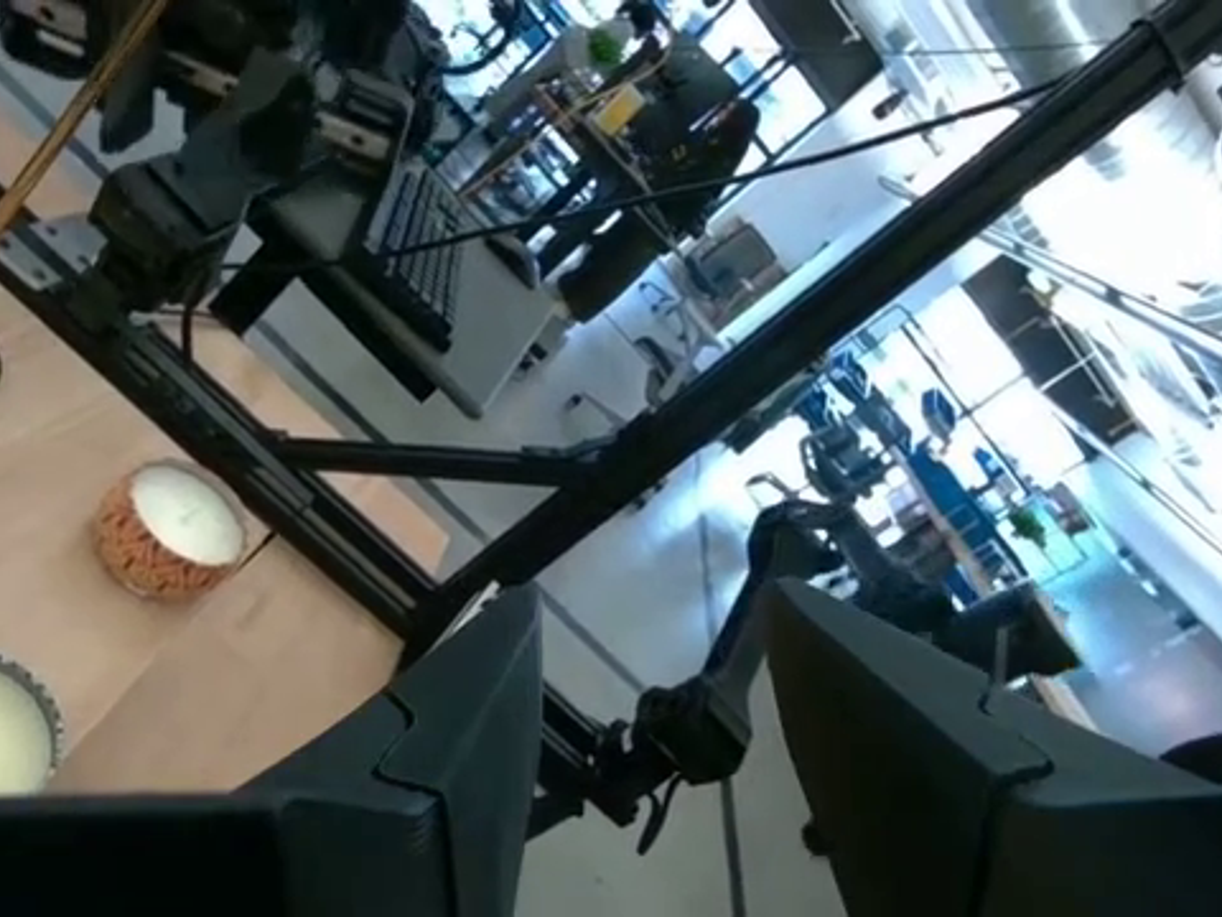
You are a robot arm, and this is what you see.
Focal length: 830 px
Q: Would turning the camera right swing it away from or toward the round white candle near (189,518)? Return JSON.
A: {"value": "away from"}
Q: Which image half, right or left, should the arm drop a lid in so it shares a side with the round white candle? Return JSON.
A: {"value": "left"}
